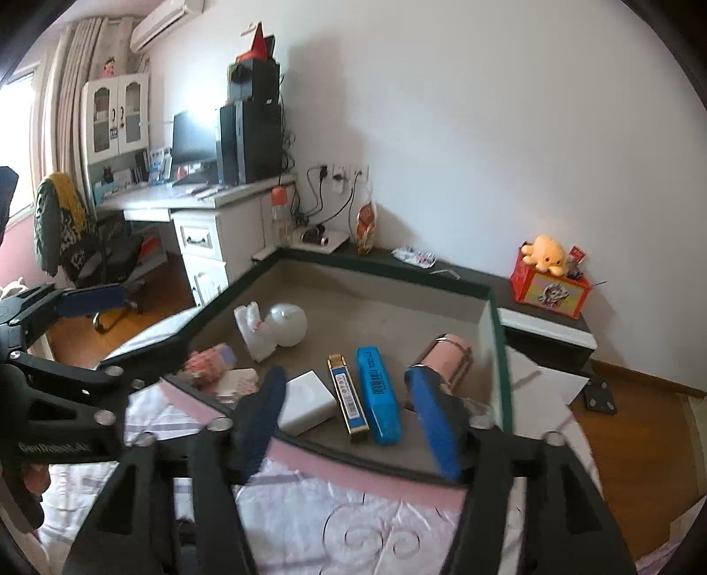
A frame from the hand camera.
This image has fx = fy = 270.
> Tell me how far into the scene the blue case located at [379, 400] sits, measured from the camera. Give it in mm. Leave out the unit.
207
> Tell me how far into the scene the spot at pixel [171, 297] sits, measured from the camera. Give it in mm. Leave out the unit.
1575
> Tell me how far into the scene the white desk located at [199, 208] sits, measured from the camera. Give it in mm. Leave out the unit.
897
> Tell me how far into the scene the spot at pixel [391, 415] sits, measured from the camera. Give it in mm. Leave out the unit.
196
